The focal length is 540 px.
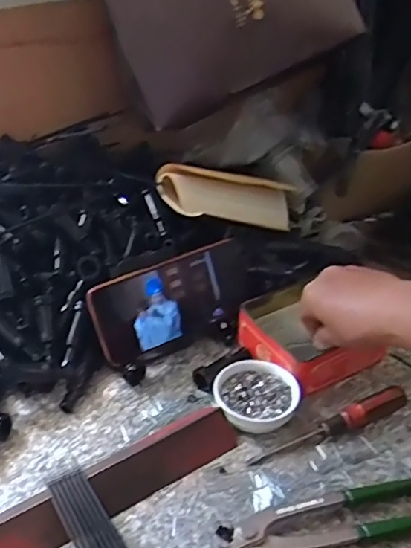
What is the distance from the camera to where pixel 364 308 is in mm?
433

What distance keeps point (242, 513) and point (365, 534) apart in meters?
0.09

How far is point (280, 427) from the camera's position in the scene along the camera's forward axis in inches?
18.70

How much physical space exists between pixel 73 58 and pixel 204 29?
0.15 m

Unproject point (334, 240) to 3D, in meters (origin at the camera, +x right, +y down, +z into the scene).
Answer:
(0.165, -0.040, 0.718)

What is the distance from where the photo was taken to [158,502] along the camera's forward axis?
0.41 m

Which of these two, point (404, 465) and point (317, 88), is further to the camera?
point (317, 88)

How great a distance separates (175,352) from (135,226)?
0.456 feet

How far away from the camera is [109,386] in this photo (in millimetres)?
511

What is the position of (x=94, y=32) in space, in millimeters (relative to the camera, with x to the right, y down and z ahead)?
(-126, -269, 627)

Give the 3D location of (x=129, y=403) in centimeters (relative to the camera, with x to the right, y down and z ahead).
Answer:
(-7.2, 12.2, 49.2)

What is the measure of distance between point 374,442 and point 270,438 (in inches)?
3.51

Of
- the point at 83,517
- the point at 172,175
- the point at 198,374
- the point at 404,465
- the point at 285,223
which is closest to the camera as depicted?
the point at 83,517

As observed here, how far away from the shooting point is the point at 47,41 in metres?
0.62

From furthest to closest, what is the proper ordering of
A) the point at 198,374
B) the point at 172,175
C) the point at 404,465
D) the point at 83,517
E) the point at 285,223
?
1. the point at 285,223
2. the point at 172,175
3. the point at 198,374
4. the point at 404,465
5. the point at 83,517

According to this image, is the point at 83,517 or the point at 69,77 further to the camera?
the point at 69,77

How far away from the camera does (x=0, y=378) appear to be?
1.516 feet

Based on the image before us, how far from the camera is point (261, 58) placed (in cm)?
64.6

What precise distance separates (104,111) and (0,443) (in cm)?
41.5

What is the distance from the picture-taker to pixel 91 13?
616mm

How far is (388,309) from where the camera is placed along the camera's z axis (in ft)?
1.37

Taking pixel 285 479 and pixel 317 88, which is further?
pixel 317 88

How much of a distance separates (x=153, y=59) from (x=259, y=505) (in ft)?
1.52
